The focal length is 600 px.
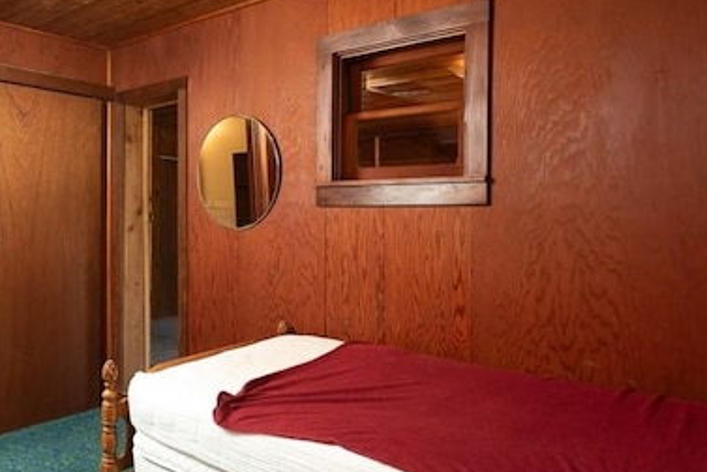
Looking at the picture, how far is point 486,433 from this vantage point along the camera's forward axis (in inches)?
63.4

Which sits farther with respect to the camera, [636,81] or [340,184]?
[340,184]

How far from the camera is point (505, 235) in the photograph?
2402 millimetres

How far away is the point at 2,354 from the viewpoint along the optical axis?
122 inches

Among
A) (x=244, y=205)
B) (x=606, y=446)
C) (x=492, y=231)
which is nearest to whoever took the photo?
(x=606, y=446)

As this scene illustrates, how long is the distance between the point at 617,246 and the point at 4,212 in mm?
2998

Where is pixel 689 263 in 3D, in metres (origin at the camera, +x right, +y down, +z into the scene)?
(1.07, 0.09, 2.10)

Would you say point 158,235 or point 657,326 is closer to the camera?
point 657,326

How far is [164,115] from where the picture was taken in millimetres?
5926

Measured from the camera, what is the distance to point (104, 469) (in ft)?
6.41

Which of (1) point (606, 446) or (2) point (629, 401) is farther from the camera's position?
(2) point (629, 401)

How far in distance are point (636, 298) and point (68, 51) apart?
11.1ft

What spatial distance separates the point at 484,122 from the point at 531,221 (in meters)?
0.42

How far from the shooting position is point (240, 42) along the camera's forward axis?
314 cm

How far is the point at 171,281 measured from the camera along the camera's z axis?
21.6 feet

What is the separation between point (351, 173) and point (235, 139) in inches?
28.6

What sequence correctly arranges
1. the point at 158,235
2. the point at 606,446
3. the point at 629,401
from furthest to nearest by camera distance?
the point at 158,235 > the point at 629,401 > the point at 606,446

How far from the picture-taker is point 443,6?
2.53 m

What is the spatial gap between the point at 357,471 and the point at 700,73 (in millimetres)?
1642

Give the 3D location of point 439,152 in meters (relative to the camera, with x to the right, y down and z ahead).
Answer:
(0.35, -0.35, 2.65)

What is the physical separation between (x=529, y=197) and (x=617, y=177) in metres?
0.29

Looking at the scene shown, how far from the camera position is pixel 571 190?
2283 mm

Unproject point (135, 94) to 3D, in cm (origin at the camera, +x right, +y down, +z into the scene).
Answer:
(-137, -89, 364)
